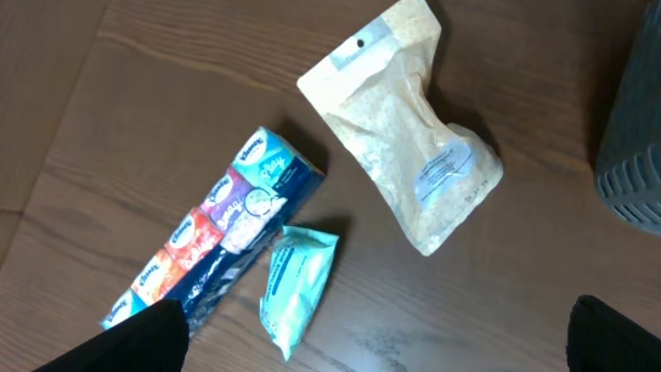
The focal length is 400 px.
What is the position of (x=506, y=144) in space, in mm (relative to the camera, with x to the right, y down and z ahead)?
(176, -42, 386)

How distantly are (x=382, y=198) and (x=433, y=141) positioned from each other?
0.09 m

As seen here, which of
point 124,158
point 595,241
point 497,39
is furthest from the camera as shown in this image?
point 124,158

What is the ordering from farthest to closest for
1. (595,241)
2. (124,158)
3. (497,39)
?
(124,158)
(497,39)
(595,241)

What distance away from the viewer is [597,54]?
0.37 metres

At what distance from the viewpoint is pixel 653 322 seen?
1.089 ft

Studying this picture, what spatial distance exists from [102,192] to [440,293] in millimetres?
425

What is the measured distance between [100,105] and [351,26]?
0.34m

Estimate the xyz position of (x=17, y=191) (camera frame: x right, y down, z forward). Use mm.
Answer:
(-403, 7, 523)

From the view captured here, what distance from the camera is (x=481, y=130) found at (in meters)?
0.39

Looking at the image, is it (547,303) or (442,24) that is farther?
(442,24)

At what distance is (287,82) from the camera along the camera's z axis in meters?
0.46

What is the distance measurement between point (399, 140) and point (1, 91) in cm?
46.2

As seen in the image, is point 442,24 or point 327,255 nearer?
point 327,255

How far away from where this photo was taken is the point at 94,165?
0.52 meters

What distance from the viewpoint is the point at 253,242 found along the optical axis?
39.6cm

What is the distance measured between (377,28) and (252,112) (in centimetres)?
17.3

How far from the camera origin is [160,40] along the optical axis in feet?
1.70

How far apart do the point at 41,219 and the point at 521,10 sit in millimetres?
633

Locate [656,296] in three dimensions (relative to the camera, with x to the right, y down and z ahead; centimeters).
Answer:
(28.9, 9.7, 33.4)

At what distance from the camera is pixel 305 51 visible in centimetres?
46.0

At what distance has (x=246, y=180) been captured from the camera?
1.281 ft

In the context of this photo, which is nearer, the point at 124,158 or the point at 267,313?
the point at 267,313
